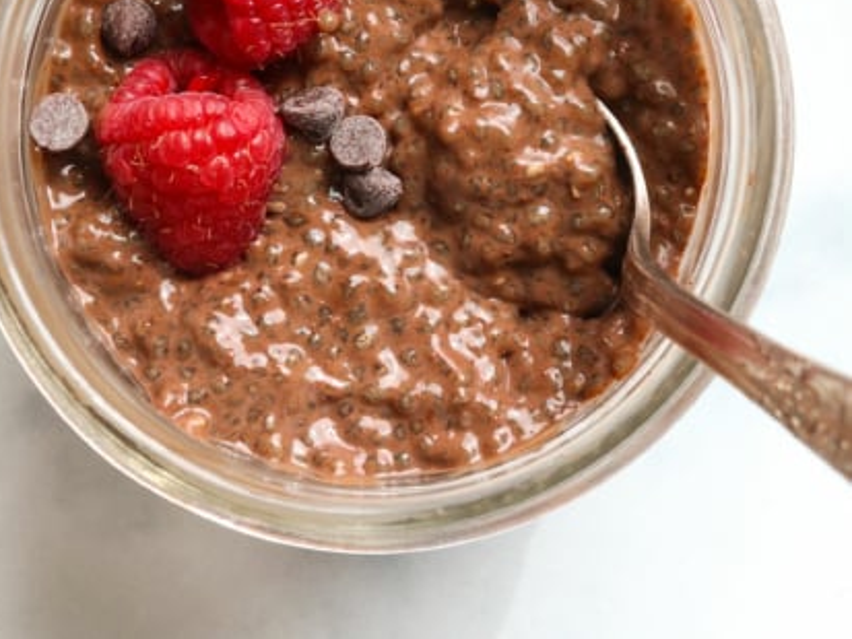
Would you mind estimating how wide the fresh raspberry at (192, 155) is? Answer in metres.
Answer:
0.019
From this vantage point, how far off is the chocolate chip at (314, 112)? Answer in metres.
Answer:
0.257
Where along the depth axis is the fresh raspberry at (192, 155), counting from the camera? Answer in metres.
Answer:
0.248
